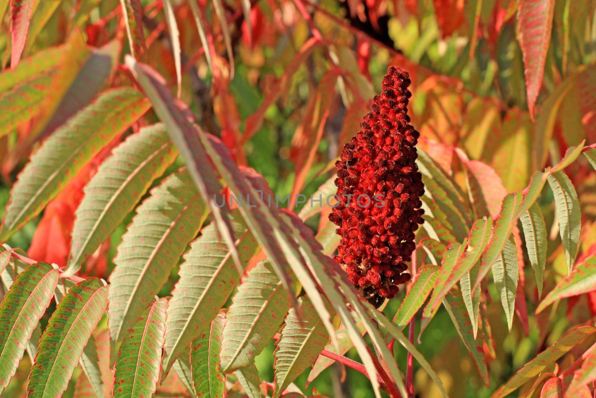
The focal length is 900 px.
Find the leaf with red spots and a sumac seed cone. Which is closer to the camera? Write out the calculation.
Leaf with red spots: pixel (152, 248), depth ≈ 53.1 cm
Sumac seed cone: pixel (384, 193), depth ≈ 59.8 cm
Depths: 53.1 < 59.8
Answer: leaf with red spots
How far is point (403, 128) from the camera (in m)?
0.605
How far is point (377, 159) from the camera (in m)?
0.595
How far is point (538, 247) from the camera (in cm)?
58.8
